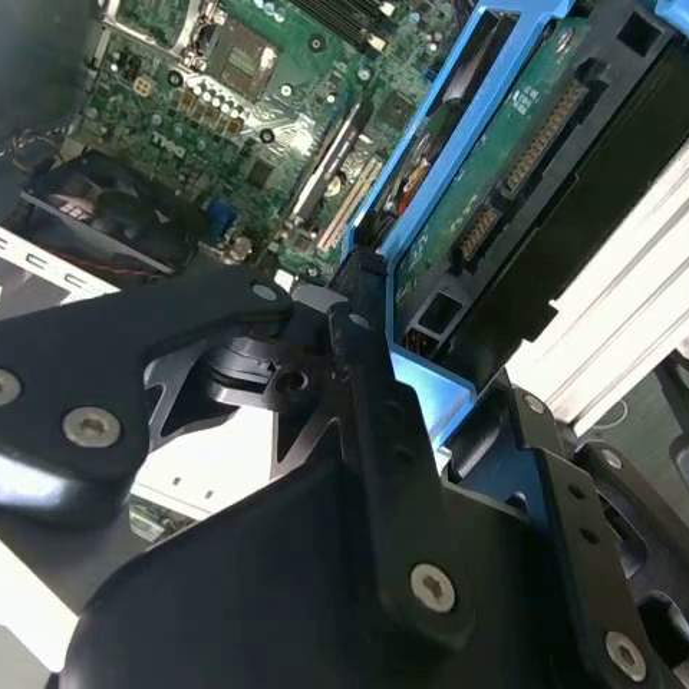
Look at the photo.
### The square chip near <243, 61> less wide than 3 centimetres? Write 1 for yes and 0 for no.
0

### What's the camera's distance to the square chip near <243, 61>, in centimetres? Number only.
39.9

